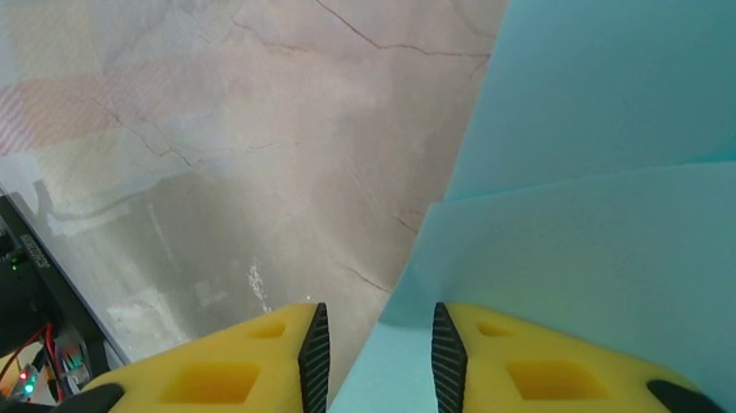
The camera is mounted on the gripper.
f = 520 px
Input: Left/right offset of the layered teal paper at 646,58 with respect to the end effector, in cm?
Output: right 2.9
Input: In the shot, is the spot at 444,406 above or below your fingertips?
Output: below
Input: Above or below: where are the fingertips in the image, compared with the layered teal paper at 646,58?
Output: below
